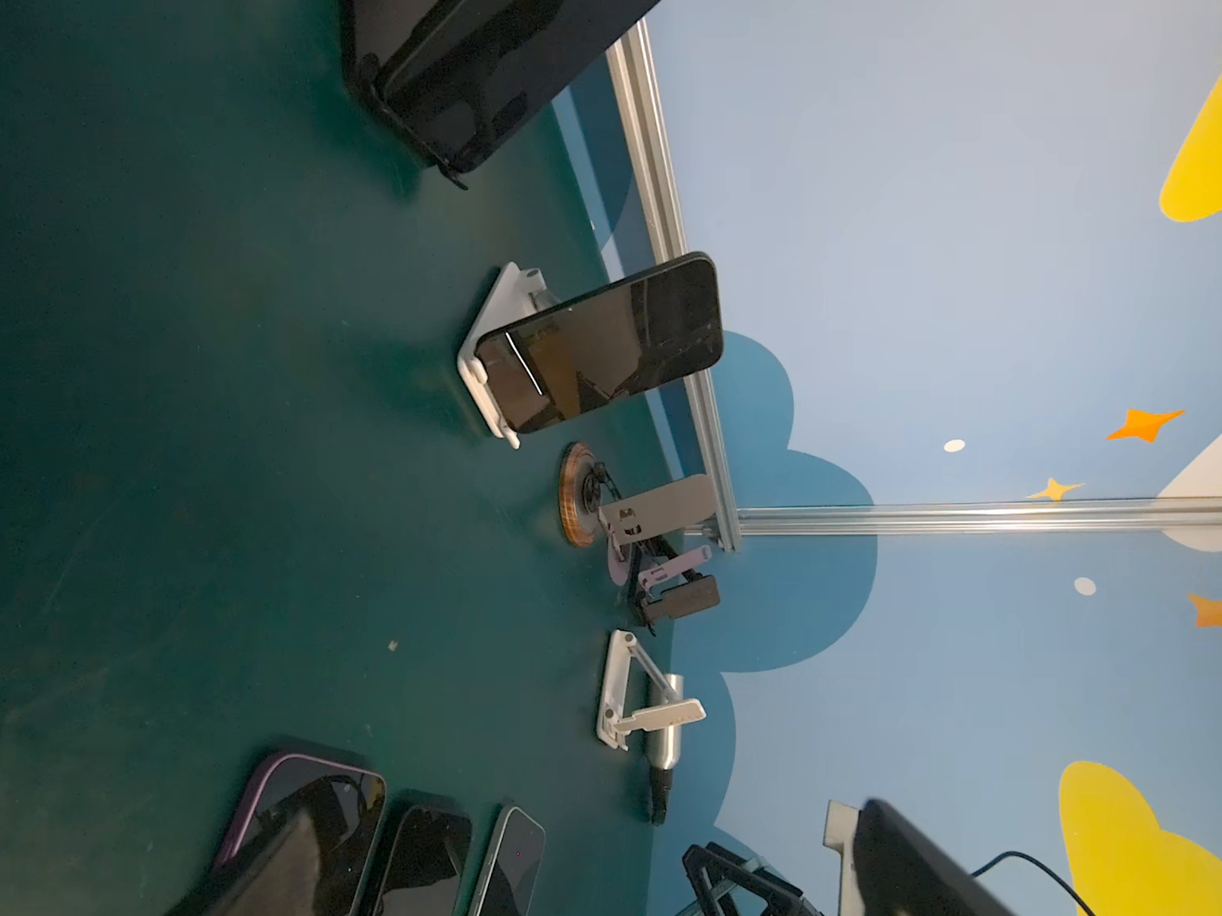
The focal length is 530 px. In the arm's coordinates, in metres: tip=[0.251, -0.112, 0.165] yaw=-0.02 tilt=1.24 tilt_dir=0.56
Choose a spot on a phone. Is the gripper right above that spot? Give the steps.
Phone: pixel (510, 880)
Where the gripper would land: (65, 733)
Error right in the picture ≈ 0.252 m
Error up in the picture ≈ -0.159 m
Picture right, in the arm's axes = (cos(yaw), sin(yaw)) = (cos(-0.02), sin(-0.02)) = (1.000, -0.020)
Picture up, in the arm's axes = (-sin(yaw), cos(yaw)) = (0.020, 1.000)
Move = error right × picture right + error up × picture up = 0.252 × (1.000, -0.020) + (-0.159) × (0.020, 1.000) = (0.249, -0.164) m
New position = tip + move = (0.251, -0.112) + (0.249, -0.164) = (0.500, -0.276) m
Length of the move = √(0.249² + (-0.164)²) = 0.298 m
Lined up (within 0.02 m)? 0.298 ≥ 0.02, so no
